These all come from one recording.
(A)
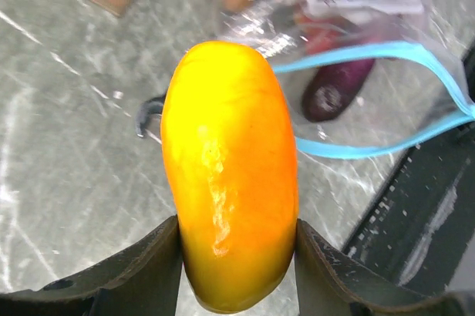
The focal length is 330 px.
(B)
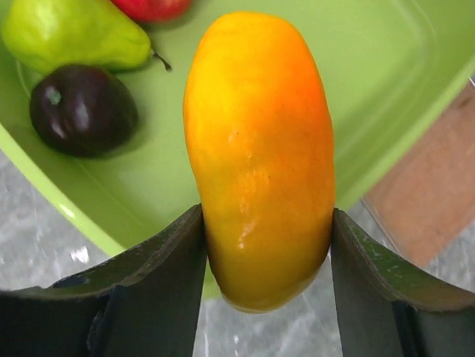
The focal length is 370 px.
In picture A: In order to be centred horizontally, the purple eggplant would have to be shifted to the left.
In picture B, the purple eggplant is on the left.
